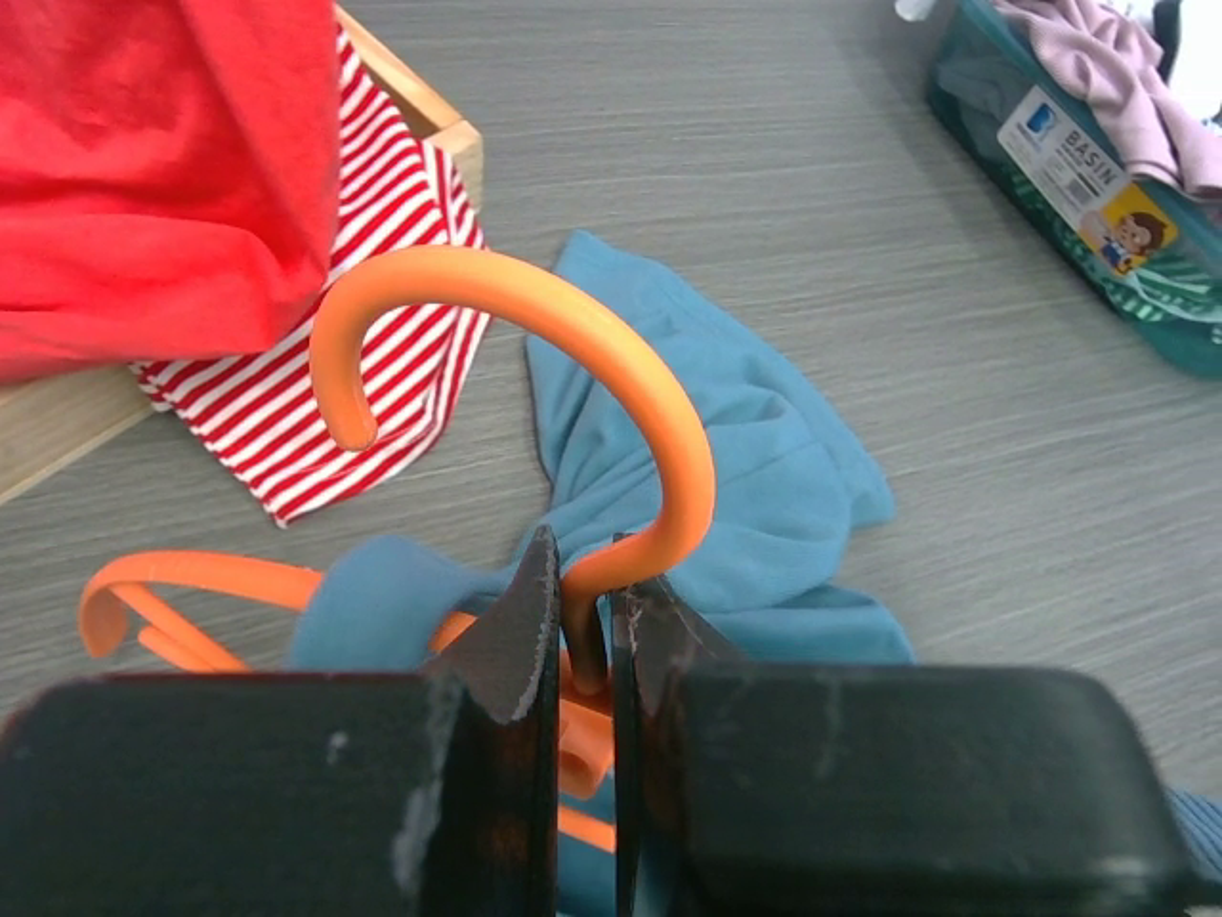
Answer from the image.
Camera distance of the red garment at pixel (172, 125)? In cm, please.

23.1

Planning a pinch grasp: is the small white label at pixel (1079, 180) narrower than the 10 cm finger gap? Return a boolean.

True

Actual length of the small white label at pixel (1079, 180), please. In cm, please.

8.3

